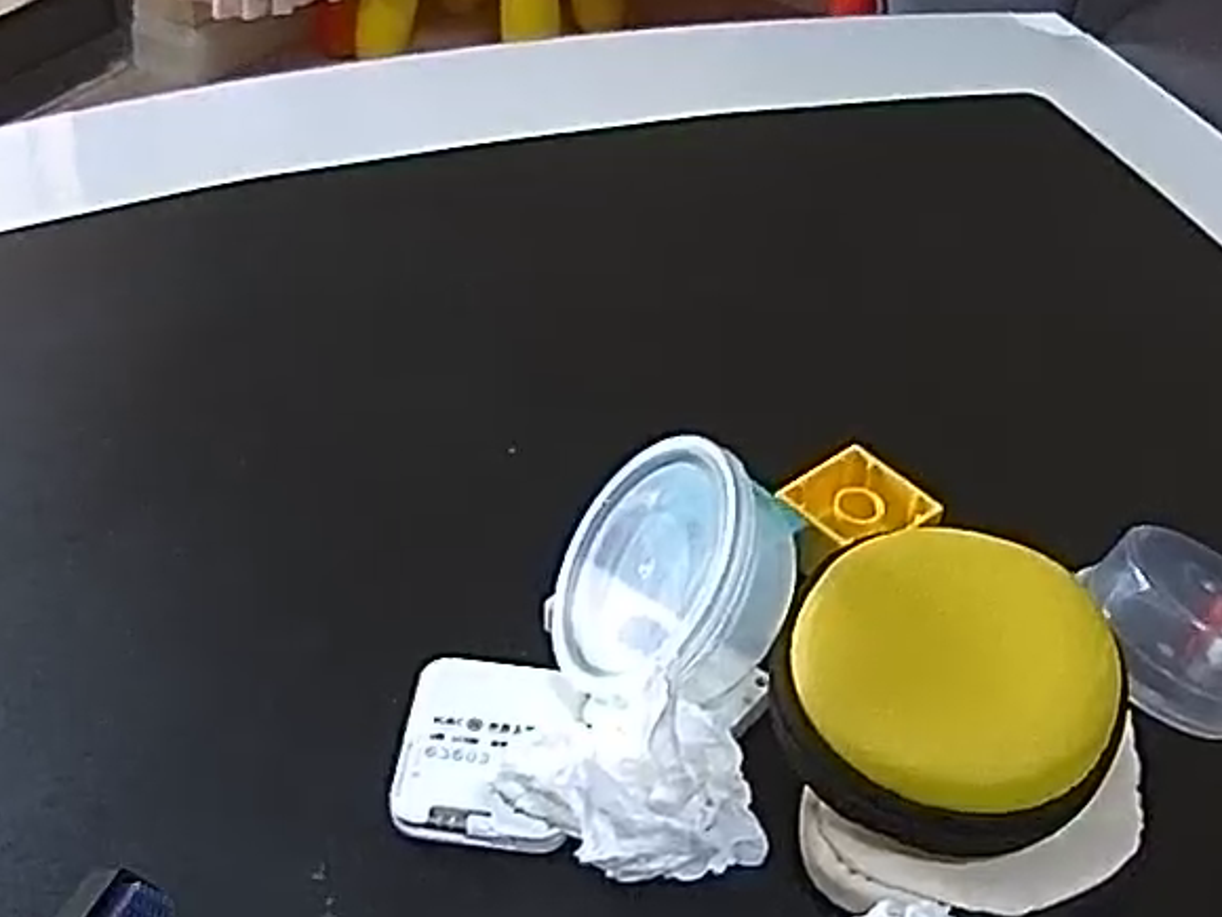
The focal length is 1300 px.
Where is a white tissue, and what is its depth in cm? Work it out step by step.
Position in the image: (652, 789)
Endpoints: (532, 817), (741, 758)
Apparent size = sqrt((741 - 532)^2 + (817 - 758)^2) = 217 px
Real size ≈ 4.4 cm
Distance from the camera = focal length * real size / apparent size = 1300 * 4.4 / 217 = 26.4 cm
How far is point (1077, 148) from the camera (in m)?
0.55
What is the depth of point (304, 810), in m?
0.27
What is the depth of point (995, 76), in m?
0.60
